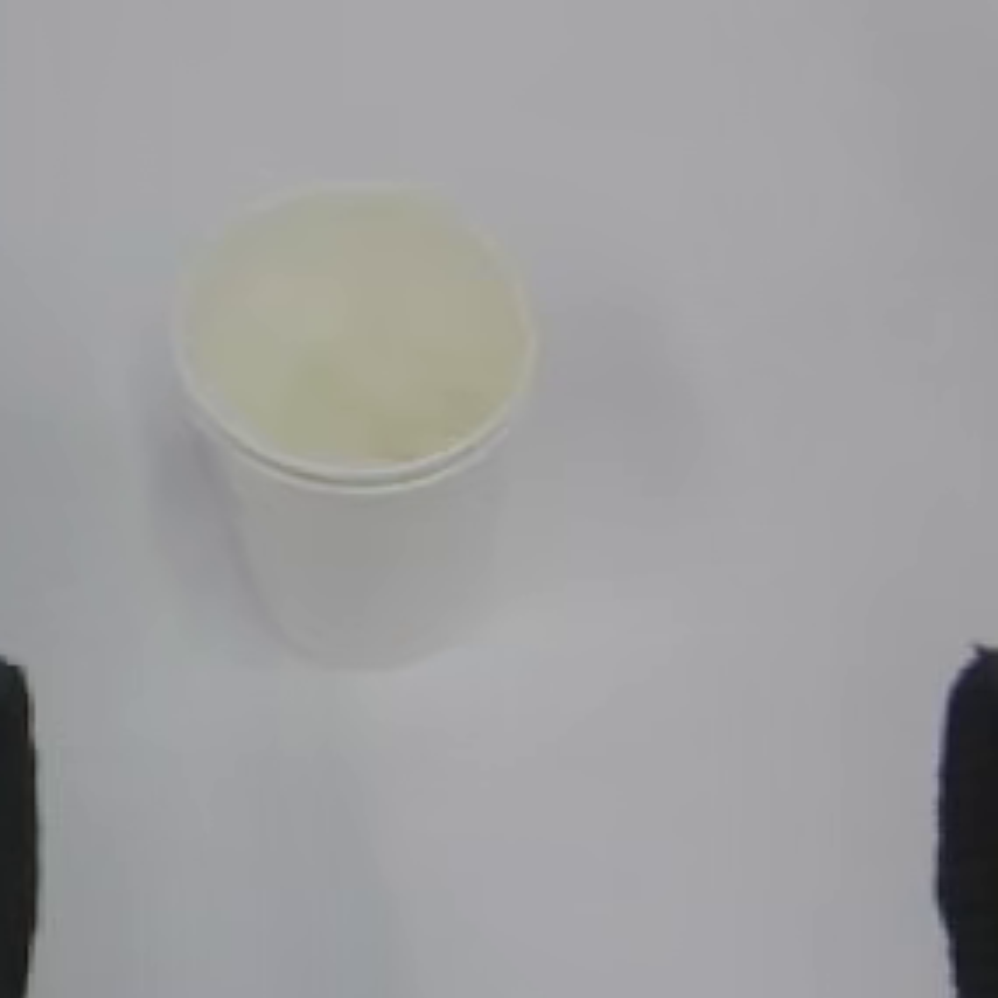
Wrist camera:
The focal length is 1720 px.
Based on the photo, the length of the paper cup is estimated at 10.0 cm.
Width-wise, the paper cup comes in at 6.1 cm.
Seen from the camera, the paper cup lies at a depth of 36.9 cm.
